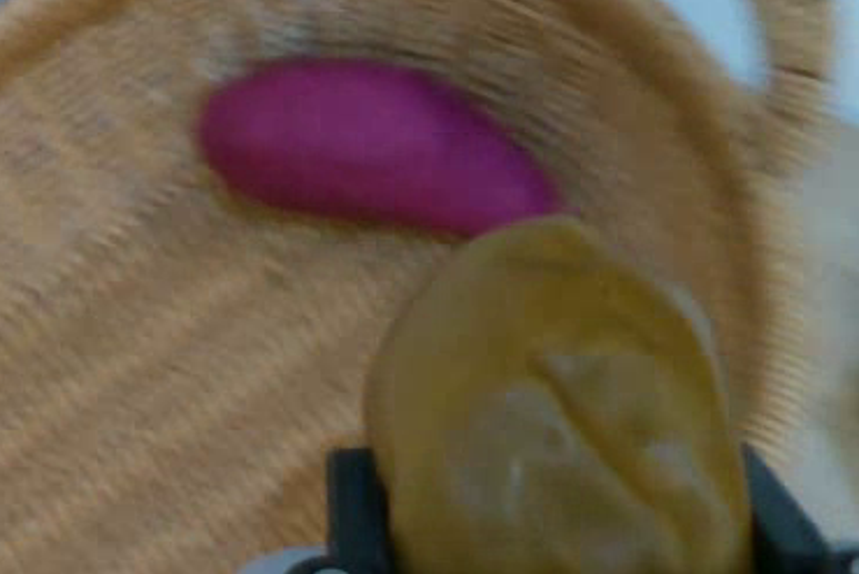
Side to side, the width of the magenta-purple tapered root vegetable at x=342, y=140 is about 0.045 m.
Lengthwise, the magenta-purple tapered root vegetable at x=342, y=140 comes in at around 0.099 m.
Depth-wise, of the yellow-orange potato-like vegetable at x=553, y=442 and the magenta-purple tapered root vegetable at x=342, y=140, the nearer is the yellow-orange potato-like vegetable.
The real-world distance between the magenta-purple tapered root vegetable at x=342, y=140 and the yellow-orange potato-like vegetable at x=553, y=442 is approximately 0.258 m.
